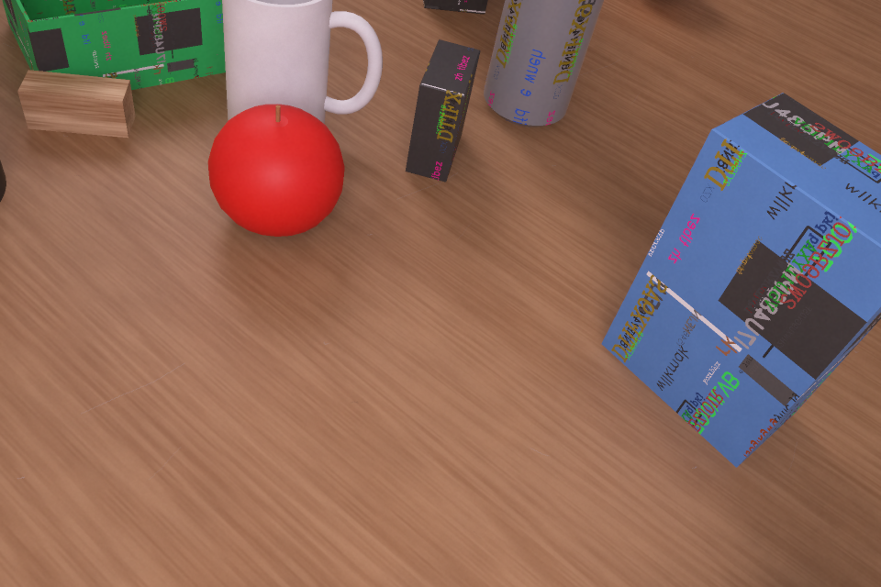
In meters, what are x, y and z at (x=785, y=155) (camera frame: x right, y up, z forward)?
(0.158, 0.063, 0.360)

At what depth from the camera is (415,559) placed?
378 mm

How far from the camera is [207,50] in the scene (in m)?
0.588

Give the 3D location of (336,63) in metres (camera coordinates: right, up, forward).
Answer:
(-0.085, 0.188, 0.641)

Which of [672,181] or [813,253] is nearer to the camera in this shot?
[813,253]

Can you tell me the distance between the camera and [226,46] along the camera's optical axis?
1.670 feet

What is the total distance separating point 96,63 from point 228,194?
179 millimetres

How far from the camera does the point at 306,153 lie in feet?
1.494

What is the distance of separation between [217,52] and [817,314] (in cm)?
45.5

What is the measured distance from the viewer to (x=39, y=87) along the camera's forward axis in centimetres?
51.6

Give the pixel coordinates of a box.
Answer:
(441,109)

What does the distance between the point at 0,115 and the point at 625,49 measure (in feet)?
1.712

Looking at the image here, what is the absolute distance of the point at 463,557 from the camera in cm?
38.3

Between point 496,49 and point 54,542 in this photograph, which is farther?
point 496,49

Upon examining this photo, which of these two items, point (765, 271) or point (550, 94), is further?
point (550, 94)

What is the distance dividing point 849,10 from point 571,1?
501mm

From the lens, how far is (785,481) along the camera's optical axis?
44.2cm

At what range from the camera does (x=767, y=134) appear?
0.369m
